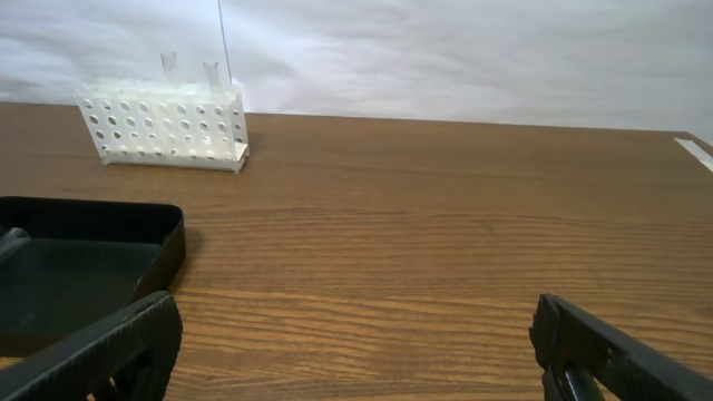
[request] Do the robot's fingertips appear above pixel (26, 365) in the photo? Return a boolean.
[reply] true
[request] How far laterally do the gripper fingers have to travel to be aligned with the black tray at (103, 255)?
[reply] left: 23.7 cm
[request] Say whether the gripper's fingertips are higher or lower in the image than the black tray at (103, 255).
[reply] lower
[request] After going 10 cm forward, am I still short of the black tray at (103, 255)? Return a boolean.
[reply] true
